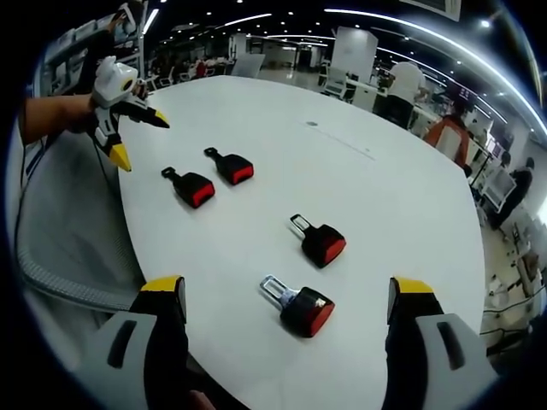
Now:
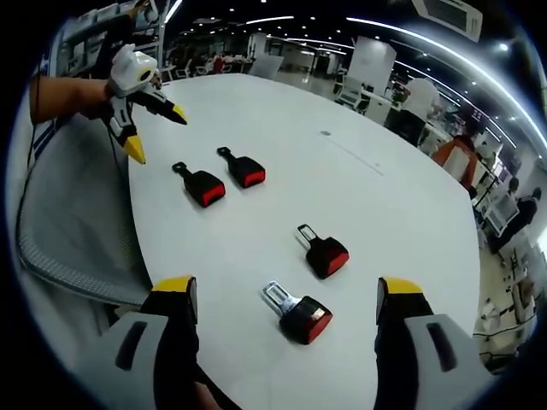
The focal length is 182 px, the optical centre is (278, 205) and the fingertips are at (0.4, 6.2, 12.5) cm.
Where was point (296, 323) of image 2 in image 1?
[297, 316]
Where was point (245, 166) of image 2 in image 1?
[233, 163]
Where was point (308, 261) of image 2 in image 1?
[304, 251]
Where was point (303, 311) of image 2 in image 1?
[303, 303]
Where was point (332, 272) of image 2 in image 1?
[329, 261]
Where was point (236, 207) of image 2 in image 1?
[226, 204]
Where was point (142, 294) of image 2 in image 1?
[134, 296]
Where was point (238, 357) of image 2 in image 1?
[241, 356]
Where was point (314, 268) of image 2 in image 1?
[310, 258]
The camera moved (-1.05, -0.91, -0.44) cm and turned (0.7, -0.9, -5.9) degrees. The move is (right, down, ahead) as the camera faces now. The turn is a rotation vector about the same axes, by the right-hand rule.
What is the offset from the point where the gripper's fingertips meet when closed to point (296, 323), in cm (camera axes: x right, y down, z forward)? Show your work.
Match in image 1: (297, 316)
Lens distortion: too large to triangulate
Estimated depth ~ 17.1 cm
Right of the camera ~ 2.0 cm
Down from the camera ~ 13.2 cm
Offset = (right, down, depth) - fingertips = (2.0, 13.2, 17.1) - (0.4, 6.2, 12.5) = (1.6, 7.0, 4.6) cm
Would the fingertips close on that exact spot? no
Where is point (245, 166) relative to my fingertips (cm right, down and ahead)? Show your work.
Match in image 1: (233, 163)
Lens distortion: small
Corrected for the turn = (233, 163) rotated by (-0.7, 0.9, 5.9) degrees = (241, 161)
Shift in y = 161 - 166 = -5 px, too small to triangulate
Estimated depth ~ 34.7 cm
Right of the camera ~ -6.5 cm
Down from the camera ~ -7.7 cm
Offset = (right, down, depth) - fingertips = (-6.5, -7.7, 34.7) - (0.4, 6.2, 12.5) = (-6.9, -13.9, 22.2) cm
Would the fingertips close on that exact spot? no
